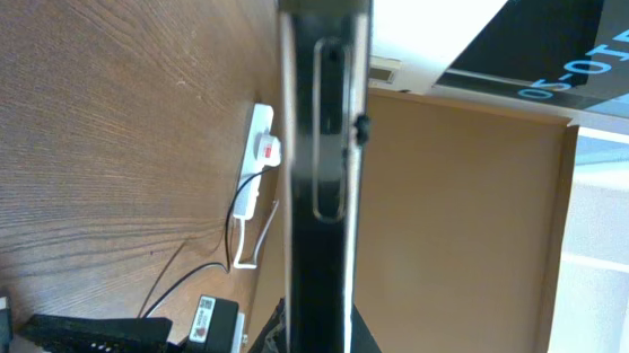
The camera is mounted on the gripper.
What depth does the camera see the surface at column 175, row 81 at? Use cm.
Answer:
35.5 cm
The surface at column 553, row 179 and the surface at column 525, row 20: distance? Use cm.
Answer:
51.4 cm
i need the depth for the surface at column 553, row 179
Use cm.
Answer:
98.8 cm
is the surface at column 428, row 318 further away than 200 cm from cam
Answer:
no
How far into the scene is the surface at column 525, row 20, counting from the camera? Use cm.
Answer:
66.8 cm
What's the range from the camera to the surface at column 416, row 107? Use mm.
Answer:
1038 mm
